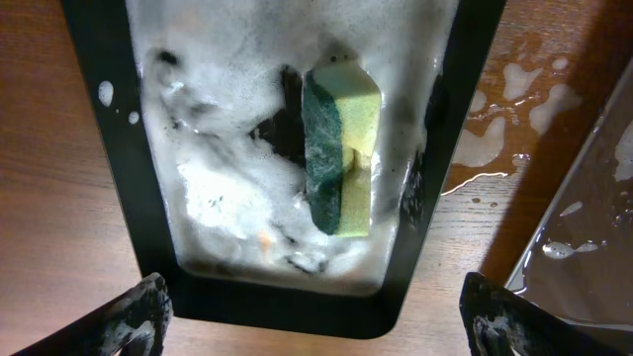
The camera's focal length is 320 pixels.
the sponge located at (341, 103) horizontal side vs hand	right
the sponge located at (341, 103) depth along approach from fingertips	7.3 centimetres
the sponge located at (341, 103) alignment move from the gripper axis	right: 1.2 centimetres; up: 3.9 centimetres
